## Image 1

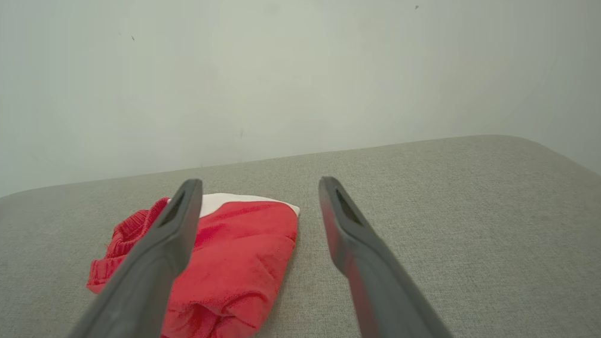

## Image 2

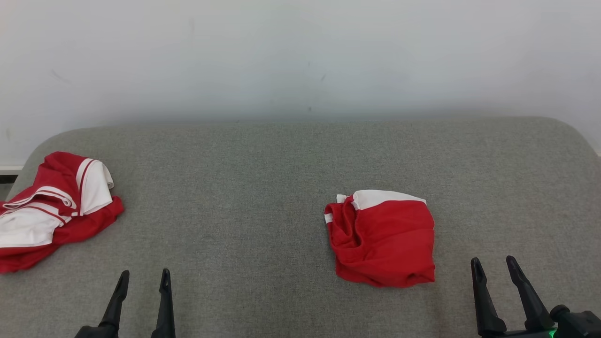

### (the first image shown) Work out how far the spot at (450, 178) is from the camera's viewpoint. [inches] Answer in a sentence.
Its depth is about 14.8 in.

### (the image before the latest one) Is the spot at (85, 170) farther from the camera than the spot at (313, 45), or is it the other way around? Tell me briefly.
The spot at (85, 170).

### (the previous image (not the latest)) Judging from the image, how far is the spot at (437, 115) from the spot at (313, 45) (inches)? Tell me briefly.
Looks like 11.8 in.

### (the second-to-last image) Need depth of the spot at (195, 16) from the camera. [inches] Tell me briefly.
Somewhere near 22.9 in.

